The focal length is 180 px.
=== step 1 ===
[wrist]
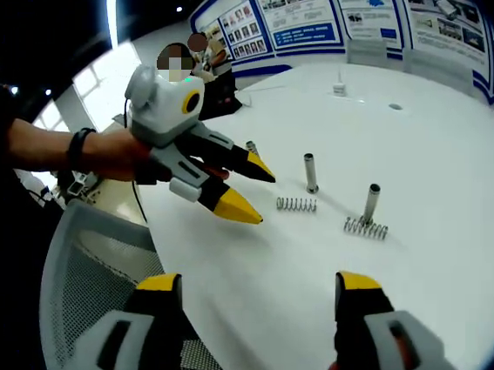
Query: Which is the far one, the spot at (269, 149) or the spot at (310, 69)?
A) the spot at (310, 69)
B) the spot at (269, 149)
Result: A)
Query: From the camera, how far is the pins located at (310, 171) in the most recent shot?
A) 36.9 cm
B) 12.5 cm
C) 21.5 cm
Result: C)
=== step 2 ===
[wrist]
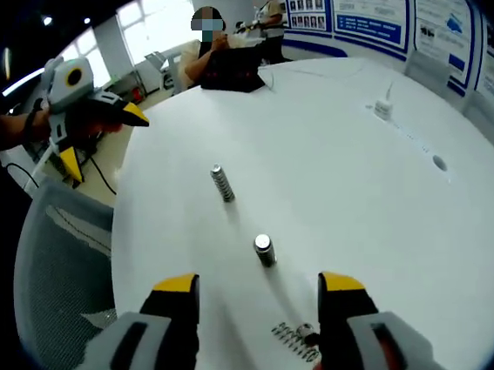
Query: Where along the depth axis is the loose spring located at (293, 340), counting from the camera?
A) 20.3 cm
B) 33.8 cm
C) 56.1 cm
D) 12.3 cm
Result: D)
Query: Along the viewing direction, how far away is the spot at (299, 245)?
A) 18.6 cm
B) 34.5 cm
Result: A)
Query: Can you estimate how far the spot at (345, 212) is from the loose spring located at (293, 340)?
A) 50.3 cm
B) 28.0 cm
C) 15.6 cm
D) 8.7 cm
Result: C)
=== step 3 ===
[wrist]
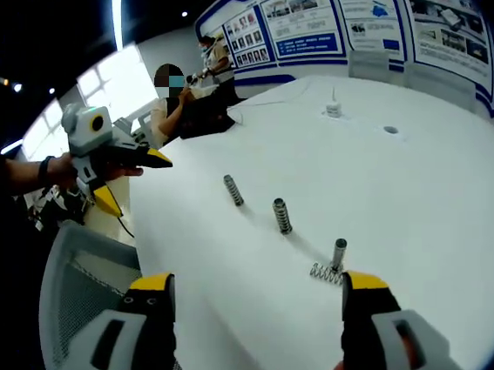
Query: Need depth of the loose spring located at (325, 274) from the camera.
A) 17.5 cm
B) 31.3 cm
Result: A)
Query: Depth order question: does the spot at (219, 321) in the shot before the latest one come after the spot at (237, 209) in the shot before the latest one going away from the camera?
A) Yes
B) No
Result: B)
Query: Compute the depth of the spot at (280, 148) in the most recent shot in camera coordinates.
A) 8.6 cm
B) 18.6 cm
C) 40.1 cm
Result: C)
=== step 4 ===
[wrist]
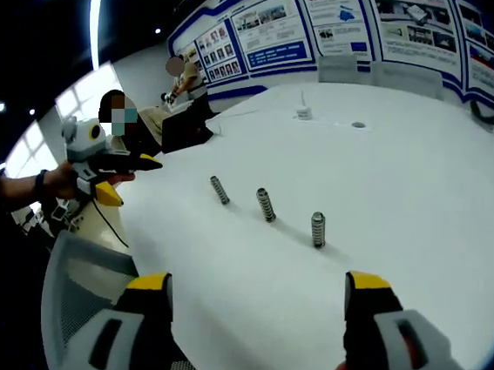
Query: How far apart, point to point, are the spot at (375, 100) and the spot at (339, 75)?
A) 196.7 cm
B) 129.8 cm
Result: B)
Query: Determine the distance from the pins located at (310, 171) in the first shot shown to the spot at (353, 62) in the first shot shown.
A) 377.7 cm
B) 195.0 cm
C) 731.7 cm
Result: B)
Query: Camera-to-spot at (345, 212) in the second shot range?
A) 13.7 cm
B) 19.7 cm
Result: B)
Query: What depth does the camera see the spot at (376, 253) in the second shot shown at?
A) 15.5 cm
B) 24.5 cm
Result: A)
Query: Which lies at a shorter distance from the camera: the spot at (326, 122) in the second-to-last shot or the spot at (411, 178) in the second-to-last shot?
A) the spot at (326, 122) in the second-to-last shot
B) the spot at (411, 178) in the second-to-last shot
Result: B)
